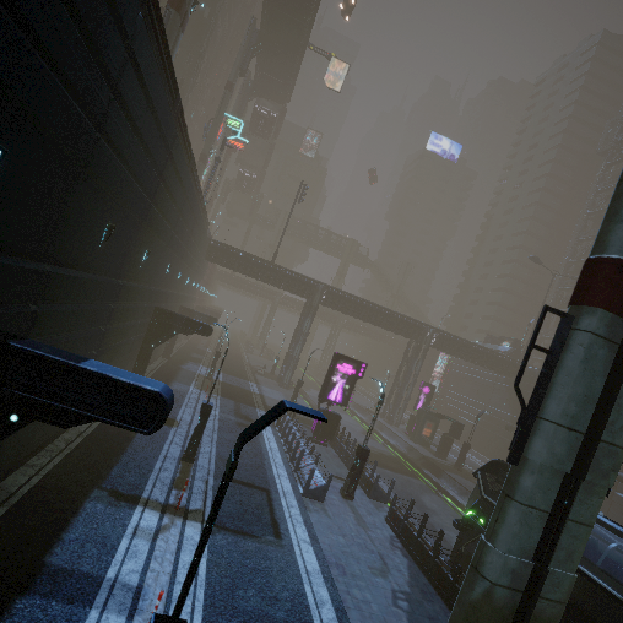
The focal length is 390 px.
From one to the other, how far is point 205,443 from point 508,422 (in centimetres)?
4112

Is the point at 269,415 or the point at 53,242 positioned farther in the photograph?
the point at 53,242

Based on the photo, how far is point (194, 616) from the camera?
26.0 ft

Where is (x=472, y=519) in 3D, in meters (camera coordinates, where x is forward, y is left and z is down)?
(14.45, -5.90, 7.69)

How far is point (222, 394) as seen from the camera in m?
29.0

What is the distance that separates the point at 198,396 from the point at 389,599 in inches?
698

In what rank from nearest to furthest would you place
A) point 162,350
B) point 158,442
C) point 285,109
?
point 158,442 < point 162,350 < point 285,109

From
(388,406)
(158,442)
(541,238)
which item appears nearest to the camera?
(158,442)

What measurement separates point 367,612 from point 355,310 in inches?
1358

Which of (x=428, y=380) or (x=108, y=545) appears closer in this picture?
(x=108, y=545)

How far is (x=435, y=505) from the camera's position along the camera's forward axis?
2554 centimetres

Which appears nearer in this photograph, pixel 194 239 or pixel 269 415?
pixel 269 415

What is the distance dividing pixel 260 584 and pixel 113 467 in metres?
6.33

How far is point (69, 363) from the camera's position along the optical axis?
547 centimetres

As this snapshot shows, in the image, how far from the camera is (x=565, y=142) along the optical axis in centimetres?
8250

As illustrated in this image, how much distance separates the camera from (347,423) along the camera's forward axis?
138ft

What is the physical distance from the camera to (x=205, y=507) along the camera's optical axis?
12.4 meters

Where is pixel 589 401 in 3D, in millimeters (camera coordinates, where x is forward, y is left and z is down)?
(8517, -5775, 1918)

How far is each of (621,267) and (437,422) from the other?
3394cm

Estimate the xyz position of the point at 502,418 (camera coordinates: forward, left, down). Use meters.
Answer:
(48.48, -22.93, 13.16)

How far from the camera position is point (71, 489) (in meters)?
10.5

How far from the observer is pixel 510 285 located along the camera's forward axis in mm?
80772

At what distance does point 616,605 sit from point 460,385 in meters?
51.0
